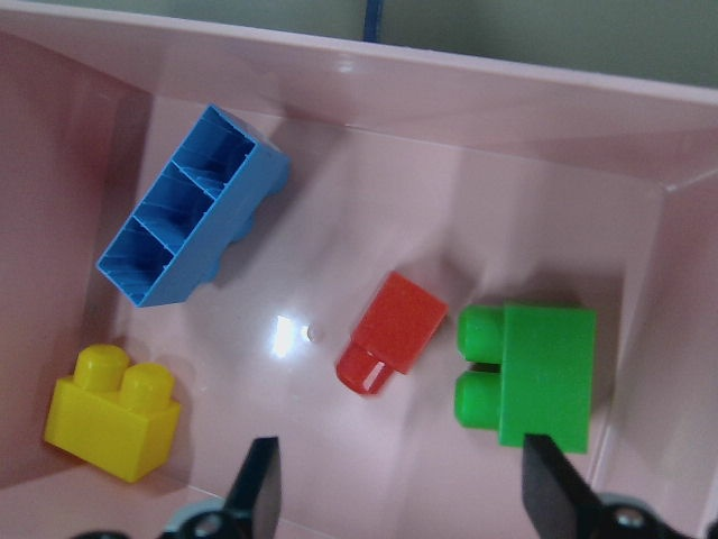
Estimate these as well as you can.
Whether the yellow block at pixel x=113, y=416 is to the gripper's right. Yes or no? no
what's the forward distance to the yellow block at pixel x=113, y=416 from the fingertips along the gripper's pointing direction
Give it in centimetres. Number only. 11.7
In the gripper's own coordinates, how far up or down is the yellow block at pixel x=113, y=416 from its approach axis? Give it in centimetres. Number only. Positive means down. 3.5
